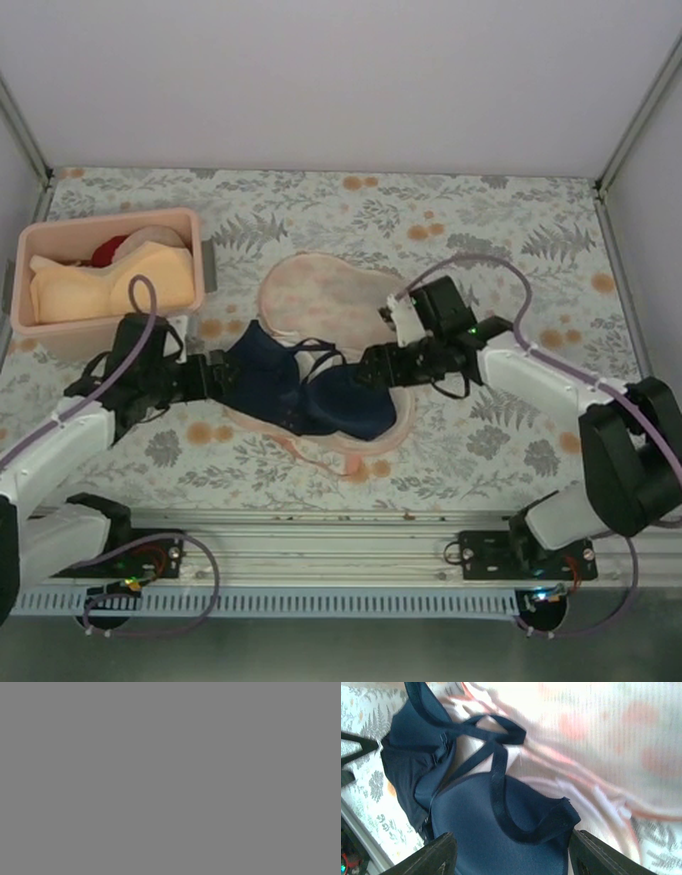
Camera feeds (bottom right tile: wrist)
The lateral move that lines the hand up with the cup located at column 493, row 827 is 1.9 cm left.
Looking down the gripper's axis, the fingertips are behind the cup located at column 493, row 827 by 4.6 cm.
